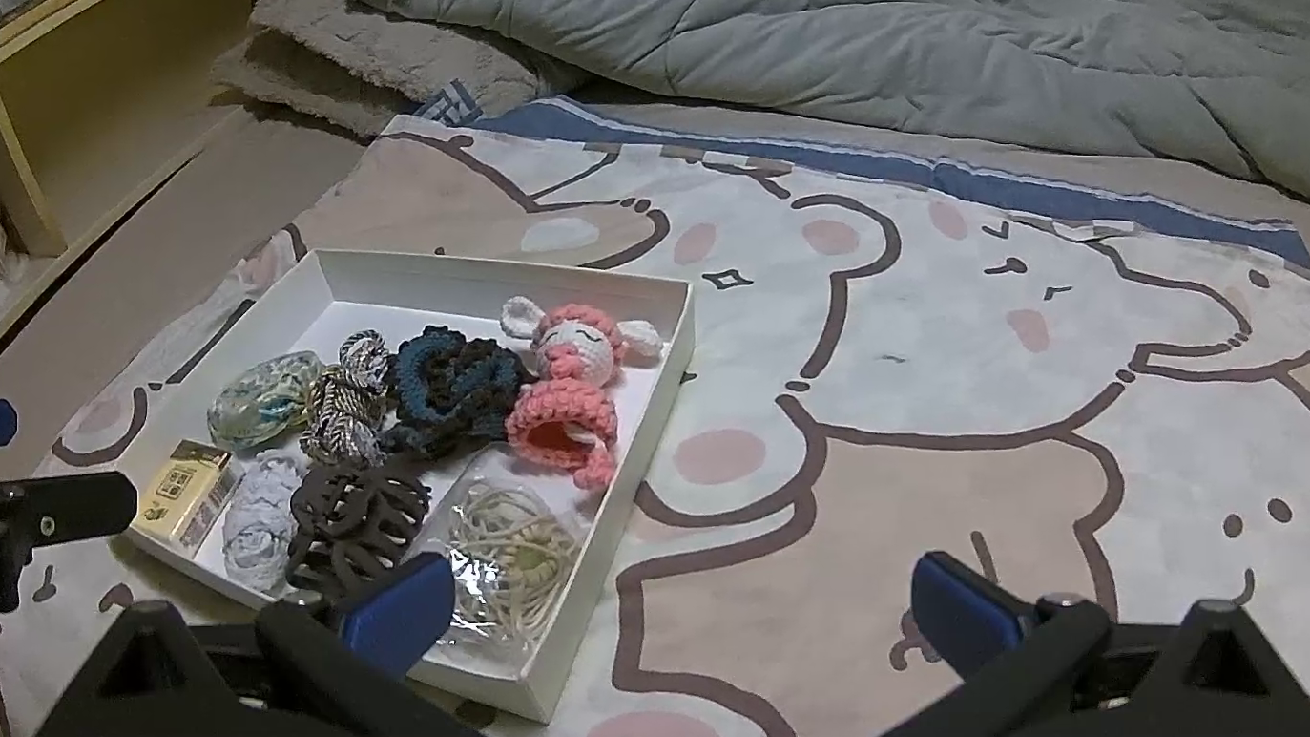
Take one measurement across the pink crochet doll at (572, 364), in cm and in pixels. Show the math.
True size ≈ 9.5 cm
Endpoints: (543, 465), (589, 306)
Size in the image = √((589 - 543)² + (465 - 306)²) = 166 px
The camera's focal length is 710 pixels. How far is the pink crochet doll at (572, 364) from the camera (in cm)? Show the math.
Depth = focal length · true size / size in the image = 710 · 9.5 / 166 = 40.6 cm
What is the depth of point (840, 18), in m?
0.702
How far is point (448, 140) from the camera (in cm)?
64.1
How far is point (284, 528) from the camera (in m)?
0.327
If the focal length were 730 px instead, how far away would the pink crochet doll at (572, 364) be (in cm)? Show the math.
Depth = focal length · true size / size in the image = 730 · 9.5 / 166 = 41.8 cm
